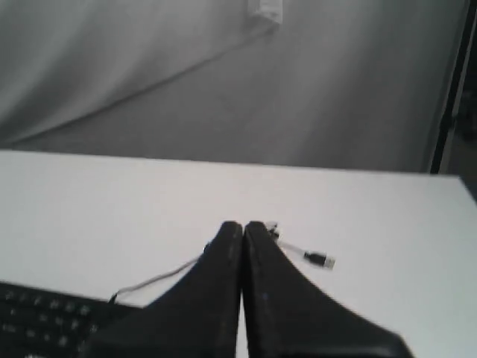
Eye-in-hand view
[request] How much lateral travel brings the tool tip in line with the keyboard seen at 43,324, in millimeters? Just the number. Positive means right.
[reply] -210
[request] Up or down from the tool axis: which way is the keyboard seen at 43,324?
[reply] down
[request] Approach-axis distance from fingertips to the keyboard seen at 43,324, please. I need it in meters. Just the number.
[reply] 0.218
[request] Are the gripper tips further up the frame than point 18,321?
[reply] yes
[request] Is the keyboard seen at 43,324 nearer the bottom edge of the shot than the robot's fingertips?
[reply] yes
